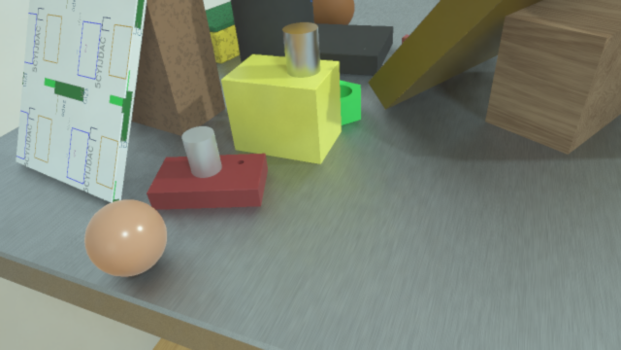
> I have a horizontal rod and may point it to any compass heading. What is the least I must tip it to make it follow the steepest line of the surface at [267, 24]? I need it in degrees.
Roughly 90°.
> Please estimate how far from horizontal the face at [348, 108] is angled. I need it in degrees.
Roughly 90°.
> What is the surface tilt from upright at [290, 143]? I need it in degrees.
Roughly 0°.
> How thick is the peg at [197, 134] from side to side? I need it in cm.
Roughly 2.0 cm.
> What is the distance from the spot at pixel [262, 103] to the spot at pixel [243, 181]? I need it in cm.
Roughly 5.8 cm.
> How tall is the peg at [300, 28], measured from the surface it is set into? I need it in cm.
Roughly 2.9 cm.
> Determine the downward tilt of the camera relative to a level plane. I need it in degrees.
Roughly 36°.
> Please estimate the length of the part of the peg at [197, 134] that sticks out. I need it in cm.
Roughly 2.7 cm.
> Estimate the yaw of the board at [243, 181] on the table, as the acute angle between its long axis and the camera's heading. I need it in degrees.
Roughly 85°.
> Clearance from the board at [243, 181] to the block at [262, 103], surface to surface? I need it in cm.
Roughly 1.6 cm.
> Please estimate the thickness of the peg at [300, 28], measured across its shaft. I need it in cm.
Roughly 2.3 cm.
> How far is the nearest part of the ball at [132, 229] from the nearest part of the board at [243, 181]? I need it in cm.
Roughly 2.6 cm.
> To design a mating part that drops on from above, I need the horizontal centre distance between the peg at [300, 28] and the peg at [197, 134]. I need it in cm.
Roughly 8.3 cm.
